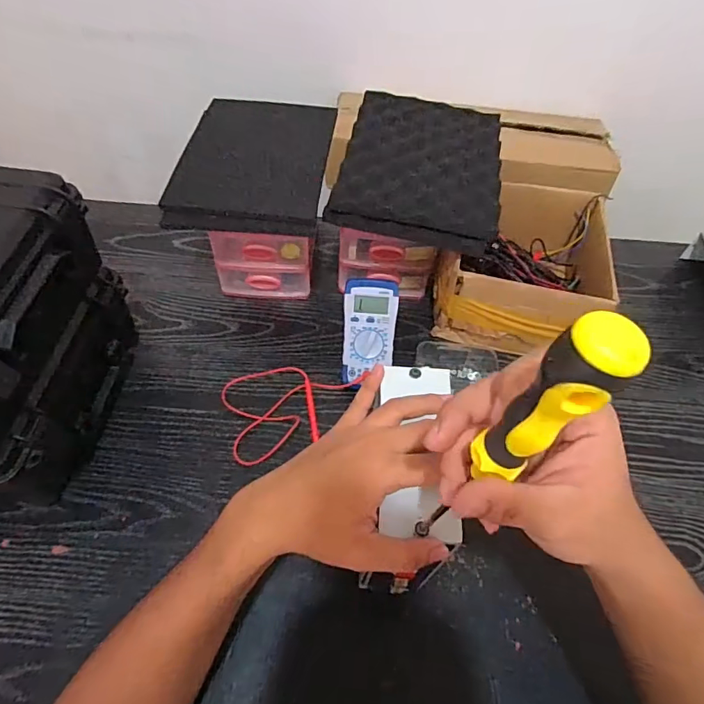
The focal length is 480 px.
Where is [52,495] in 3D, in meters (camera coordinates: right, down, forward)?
(-0.329, 0.158, 0.525)

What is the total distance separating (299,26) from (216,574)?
4.671ft

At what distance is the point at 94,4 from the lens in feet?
3.772

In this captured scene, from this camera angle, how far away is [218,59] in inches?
50.91

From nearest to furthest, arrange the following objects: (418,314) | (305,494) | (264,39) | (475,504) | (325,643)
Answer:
(475,504) < (305,494) < (325,643) < (418,314) < (264,39)

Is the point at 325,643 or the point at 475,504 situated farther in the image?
the point at 325,643

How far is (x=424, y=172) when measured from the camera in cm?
59.2

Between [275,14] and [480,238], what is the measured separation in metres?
1.107

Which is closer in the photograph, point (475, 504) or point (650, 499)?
point (475, 504)

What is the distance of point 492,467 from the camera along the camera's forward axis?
0.221m

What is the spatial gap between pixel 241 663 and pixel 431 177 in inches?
22.20

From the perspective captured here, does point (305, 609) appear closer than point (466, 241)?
Yes

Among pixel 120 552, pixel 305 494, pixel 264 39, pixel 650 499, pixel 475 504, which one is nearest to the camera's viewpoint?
pixel 475 504

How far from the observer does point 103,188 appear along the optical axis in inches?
53.87

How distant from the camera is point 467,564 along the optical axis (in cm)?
51.3

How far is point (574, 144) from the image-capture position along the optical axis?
96.6cm

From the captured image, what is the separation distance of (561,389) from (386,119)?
590 mm

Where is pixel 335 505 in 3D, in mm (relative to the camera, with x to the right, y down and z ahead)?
(-11, 105, 327)

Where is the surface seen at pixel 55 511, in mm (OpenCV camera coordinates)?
(-322, 173, 518)

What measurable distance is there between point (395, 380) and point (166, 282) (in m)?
0.471

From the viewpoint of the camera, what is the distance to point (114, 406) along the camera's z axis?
58.6 centimetres

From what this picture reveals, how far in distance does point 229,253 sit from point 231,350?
13.4 cm

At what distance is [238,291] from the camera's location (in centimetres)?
70.9
